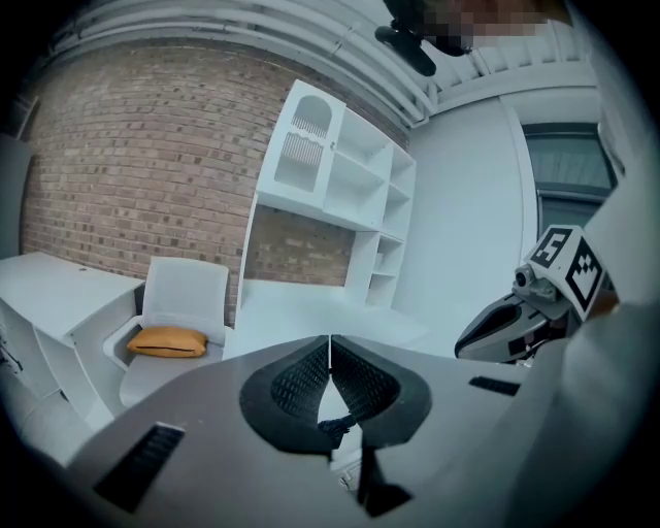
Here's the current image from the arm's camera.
Weighing the point at column 389, row 281 against the point at column 204, row 259 for camera distance, the nearer is the point at column 204, row 259.
For the point at column 362, row 207 versus the point at column 212, row 321, closer to the camera is the point at column 212, row 321.
The z-distance from the camera to the point at column 357, row 324 is seventy-two centimetres.
The point at column 212, row 321 and the point at column 362, row 207 sit about one hundred thirteen centimetres from each other.
Given the point at column 423, row 284 and the point at column 286, row 229, the farther one from the lens is the point at column 423, row 284.
The point at column 389, row 281 and the point at column 286, row 229 are seventy-nine centimetres apart.
